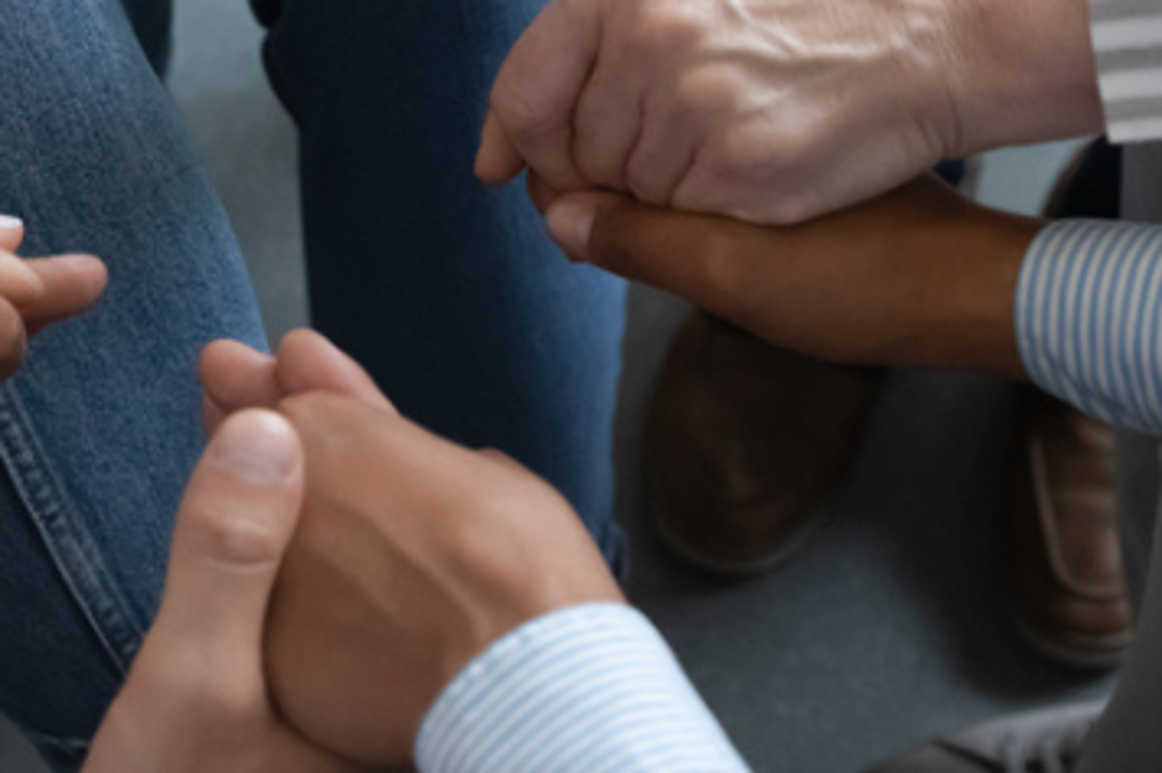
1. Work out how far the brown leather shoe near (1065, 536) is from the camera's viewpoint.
~39.4 inches.
